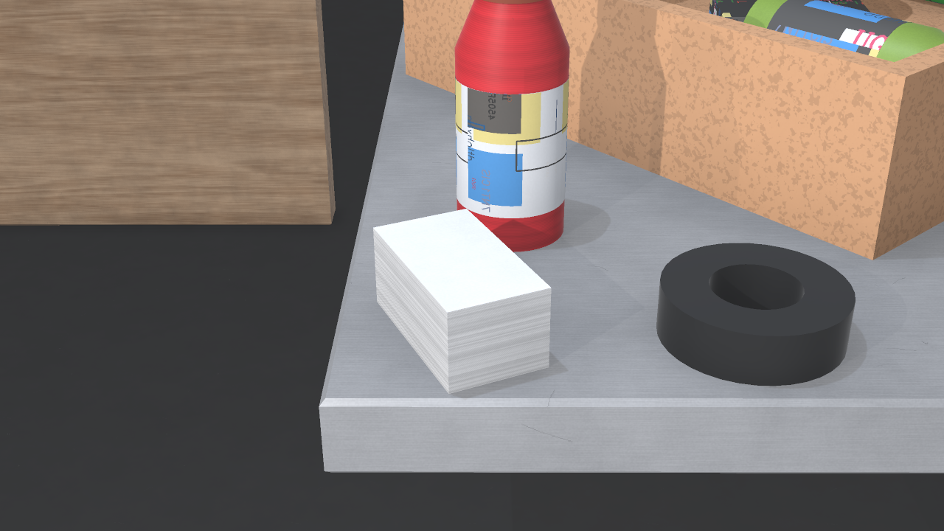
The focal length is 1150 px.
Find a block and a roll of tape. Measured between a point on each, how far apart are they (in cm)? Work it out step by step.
Block: at (462, 299), depth ≈ 36.3 cm
Roll of tape: at (750, 333), depth ≈ 36.6 cm
Offset in the image plane ≈ 9.2 cm
Depth offset = 36.6 − 36.3 = 0.3 cm
Distance = √(offset in the image plane² + depth offset²) = √(9.2² + 0.3²) = 9.2 cm
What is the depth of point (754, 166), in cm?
48.0
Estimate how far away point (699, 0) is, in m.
0.774
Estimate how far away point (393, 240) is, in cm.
40.0
